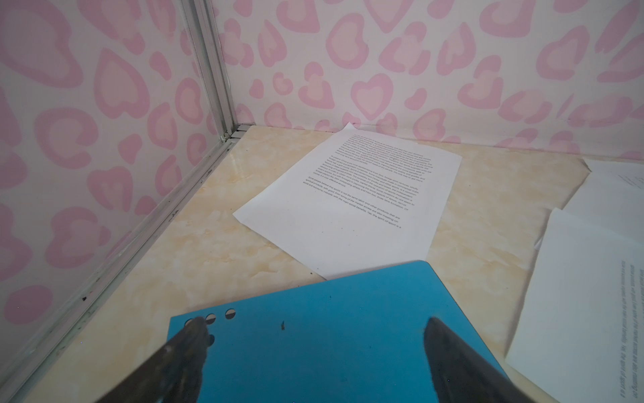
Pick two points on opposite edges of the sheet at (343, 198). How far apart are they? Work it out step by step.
Physical size ≈ 21.0 cm
Opposite edges: (281, 176), (434, 232)
Size in pixels = sqrt((434 - 281)^2 + (232 - 176)^2) = 163 px
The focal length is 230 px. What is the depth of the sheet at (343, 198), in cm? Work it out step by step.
Depth = focal length * physical size / size in pixels = 230 * 21.0 / 163 = 29.6 cm
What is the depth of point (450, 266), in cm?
22.6
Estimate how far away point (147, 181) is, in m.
0.332
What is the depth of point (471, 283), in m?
0.212
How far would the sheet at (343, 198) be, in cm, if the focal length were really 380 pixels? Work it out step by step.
Depth = focal length * physical size / size in pixels = 380 * 21.0 / 163 = 49.0 cm
